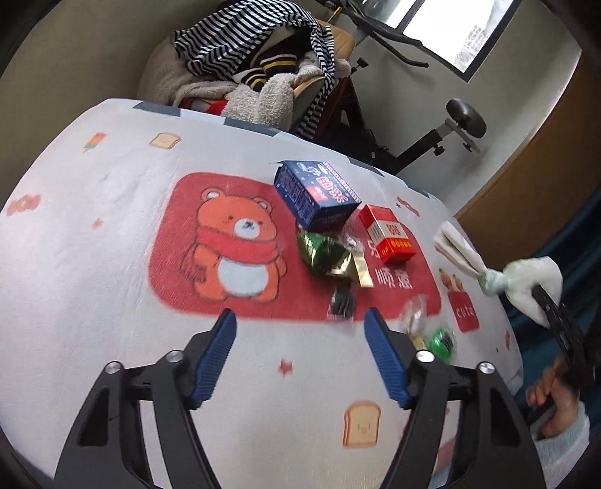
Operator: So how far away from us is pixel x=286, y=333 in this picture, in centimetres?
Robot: 18.7 cm, roughly.
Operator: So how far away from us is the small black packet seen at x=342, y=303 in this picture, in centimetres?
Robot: The camera is 22.9 cm from the small black packet seen at x=342, y=303.
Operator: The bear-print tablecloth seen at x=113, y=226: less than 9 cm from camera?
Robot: no
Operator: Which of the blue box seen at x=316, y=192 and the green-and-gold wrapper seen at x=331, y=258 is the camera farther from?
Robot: The blue box sits farther back.
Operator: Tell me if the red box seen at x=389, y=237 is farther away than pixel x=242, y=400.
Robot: yes
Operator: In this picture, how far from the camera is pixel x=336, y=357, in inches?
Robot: That's 7.5 in.
